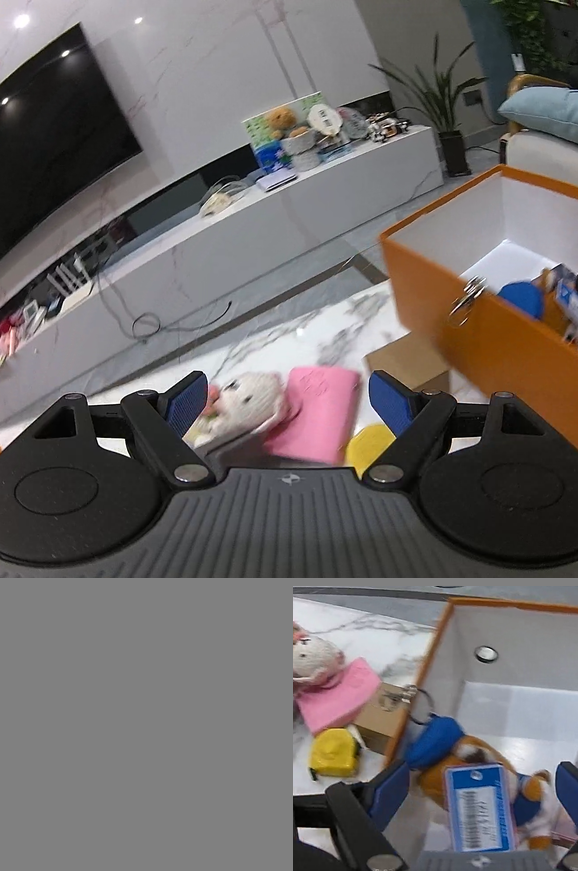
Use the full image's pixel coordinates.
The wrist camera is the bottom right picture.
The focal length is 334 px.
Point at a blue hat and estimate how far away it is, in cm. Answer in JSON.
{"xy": [439, 744], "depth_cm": 20.4}
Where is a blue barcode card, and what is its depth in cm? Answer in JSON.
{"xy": [479, 806], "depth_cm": 18.3}
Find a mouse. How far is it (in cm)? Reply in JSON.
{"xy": [306, 655], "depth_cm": 34.1}
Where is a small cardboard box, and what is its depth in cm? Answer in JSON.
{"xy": [382, 717], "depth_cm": 29.4}
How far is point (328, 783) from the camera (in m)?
0.294
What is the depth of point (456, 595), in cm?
122.2
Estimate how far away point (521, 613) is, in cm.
30.0
